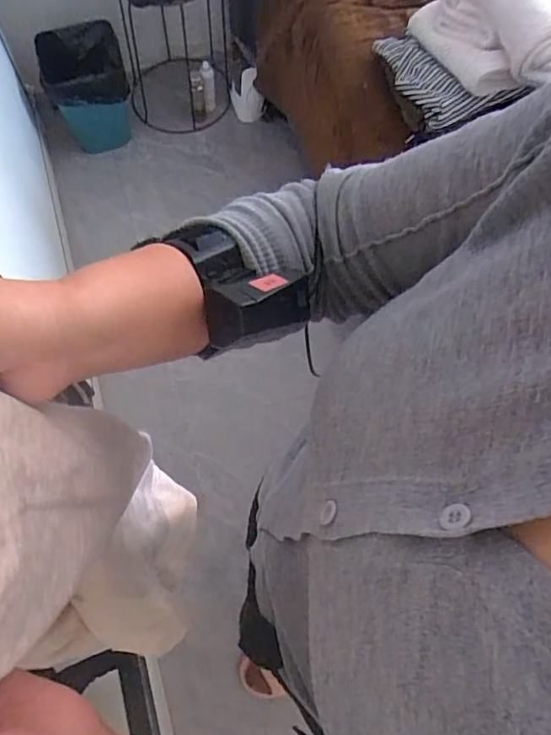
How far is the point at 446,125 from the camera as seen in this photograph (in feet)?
3.85

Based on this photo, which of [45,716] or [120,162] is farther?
[120,162]

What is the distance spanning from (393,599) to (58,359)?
180 millimetres

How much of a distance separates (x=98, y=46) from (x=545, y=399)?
1717 millimetres

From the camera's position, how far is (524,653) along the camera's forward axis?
18.5cm

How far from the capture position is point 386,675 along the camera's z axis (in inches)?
8.28

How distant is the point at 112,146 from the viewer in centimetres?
177.8

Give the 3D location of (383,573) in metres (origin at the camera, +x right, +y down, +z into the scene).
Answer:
(0.044, 0.085, 0.226)

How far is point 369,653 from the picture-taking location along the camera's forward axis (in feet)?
0.72

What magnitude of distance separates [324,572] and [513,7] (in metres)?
1.25

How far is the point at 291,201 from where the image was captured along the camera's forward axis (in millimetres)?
355

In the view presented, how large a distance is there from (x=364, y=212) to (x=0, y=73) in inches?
63.09

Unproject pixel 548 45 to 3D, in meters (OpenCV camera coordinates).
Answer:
(0.493, -0.585, 1.035)

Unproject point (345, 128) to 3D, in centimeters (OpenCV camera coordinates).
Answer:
(17.6, -61.8, 142.2)

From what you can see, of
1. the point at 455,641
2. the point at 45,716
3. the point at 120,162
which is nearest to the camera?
the point at 455,641

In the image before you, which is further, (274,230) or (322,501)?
(274,230)

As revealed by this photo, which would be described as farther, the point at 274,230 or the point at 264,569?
the point at 264,569

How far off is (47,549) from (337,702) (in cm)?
14.2

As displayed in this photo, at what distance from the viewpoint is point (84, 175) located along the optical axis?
5.274 feet

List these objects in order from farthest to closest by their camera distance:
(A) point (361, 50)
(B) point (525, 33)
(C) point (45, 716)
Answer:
(A) point (361, 50), (B) point (525, 33), (C) point (45, 716)

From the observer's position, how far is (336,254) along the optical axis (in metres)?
0.35

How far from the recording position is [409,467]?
23.5cm

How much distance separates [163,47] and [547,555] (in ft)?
6.52
